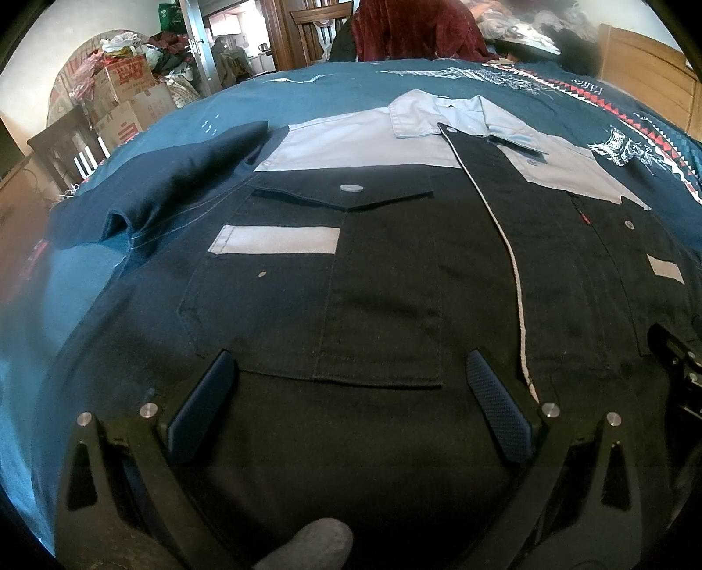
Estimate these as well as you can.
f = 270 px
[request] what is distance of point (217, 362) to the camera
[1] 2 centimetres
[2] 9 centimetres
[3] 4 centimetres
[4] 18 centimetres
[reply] 2
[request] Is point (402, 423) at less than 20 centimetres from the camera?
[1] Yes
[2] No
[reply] 1
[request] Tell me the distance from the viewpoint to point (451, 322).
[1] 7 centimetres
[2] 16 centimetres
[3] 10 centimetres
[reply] 3
